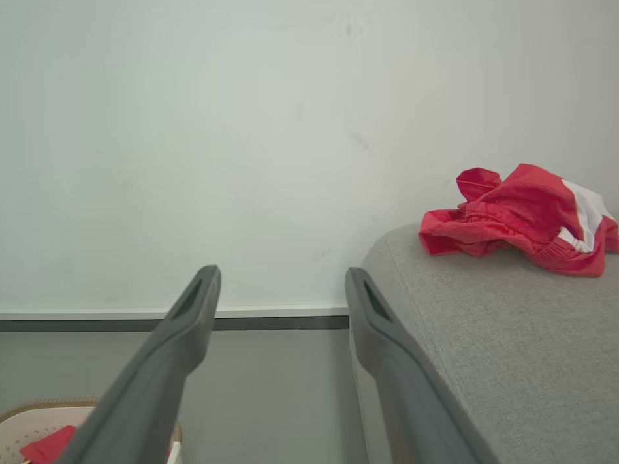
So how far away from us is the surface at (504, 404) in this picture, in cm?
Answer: 22.5 centimeters.
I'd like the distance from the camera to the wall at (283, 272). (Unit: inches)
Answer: 26.8 inches.
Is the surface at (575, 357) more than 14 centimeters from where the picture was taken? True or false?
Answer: True.
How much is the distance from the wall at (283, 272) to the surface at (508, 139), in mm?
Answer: 476 millimeters.
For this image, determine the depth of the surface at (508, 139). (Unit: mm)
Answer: 567 millimeters.
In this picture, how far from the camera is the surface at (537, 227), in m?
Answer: 0.332 meters.
